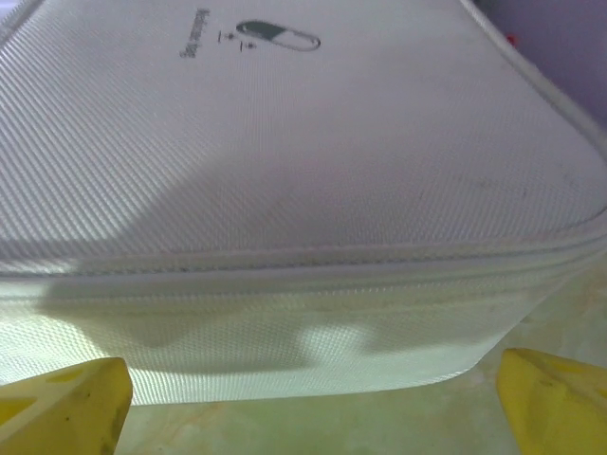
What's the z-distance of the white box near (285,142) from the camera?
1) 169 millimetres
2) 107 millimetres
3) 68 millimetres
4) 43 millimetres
2
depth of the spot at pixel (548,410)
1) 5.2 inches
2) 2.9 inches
2
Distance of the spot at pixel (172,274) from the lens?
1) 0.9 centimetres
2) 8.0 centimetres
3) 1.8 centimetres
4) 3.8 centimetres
2
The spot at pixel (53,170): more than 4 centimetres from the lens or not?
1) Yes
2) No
1
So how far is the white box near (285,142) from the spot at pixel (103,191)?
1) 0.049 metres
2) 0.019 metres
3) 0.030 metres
1
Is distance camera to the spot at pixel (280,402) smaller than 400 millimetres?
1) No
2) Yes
2
